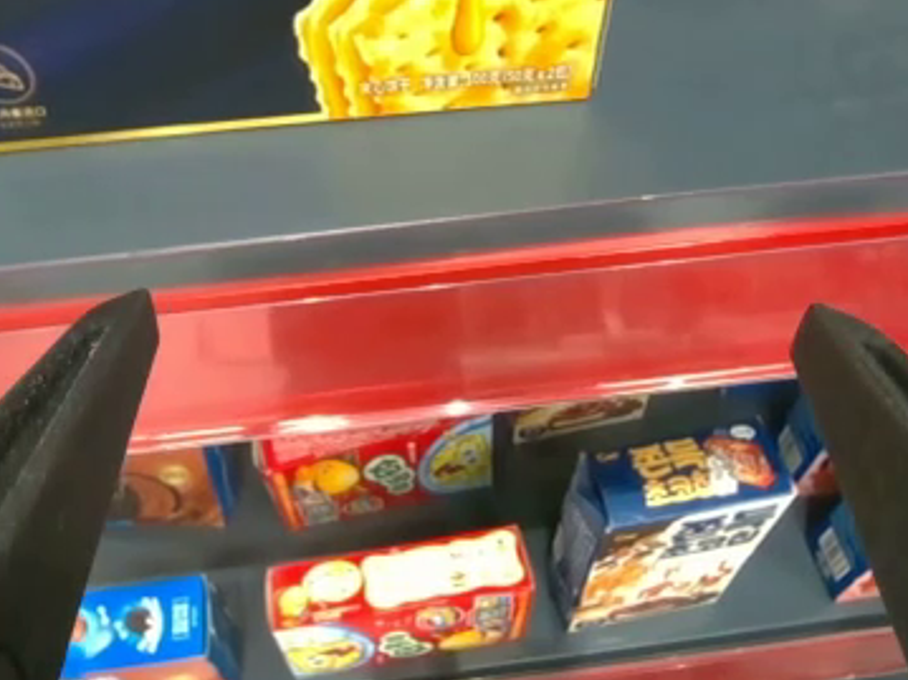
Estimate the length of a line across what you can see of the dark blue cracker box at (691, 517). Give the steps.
True size ≈ 13.7 cm
Edges: (553, 547), (791, 497)
Apparent size = √((791 − 553)² + (547 − 497)²) = 243 px
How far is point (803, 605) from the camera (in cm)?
54.5
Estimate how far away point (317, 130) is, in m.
0.204
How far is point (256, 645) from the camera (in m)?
0.508
